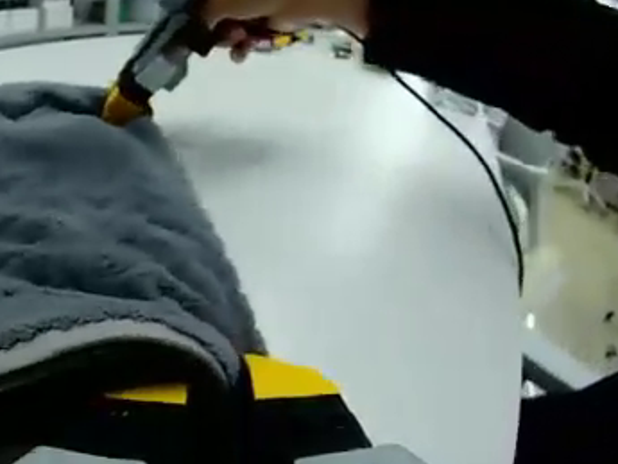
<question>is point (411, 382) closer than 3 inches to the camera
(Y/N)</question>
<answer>N</answer>
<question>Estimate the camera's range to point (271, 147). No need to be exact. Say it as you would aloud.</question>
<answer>fourteen inches</answer>
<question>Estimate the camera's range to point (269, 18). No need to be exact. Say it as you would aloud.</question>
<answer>eleven inches</answer>
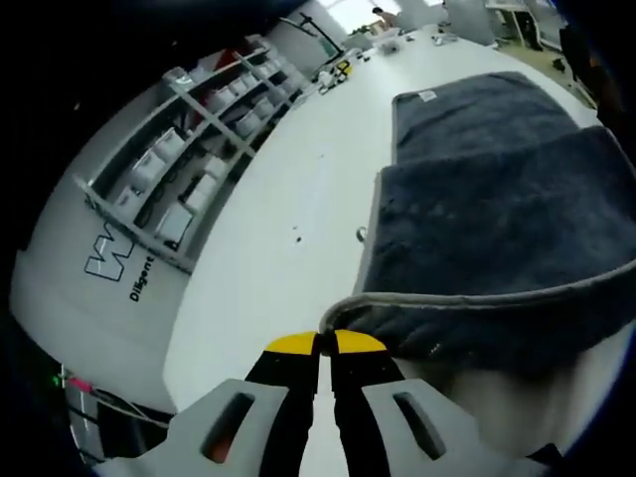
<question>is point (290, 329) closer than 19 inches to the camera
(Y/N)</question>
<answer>Y</answer>
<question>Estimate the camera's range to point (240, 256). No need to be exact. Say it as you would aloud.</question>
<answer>nineteen inches</answer>
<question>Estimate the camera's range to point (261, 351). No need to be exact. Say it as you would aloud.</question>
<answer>ten inches</answer>
